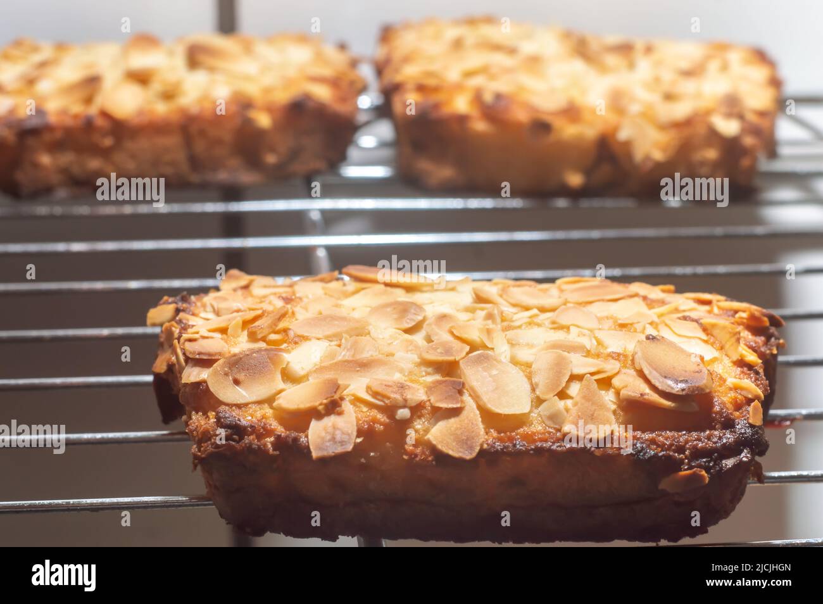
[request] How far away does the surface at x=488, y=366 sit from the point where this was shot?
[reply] 23.0 centimeters.
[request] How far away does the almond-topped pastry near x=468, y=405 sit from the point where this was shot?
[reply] 22.4 centimeters.
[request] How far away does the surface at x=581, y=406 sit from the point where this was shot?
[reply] 22.4 centimeters.
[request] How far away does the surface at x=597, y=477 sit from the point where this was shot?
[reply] 22.2 centimeters.
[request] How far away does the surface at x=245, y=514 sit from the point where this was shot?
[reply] 22.6 centimeters.
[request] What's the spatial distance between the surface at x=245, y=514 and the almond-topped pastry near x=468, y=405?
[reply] 4.1 centimeters.
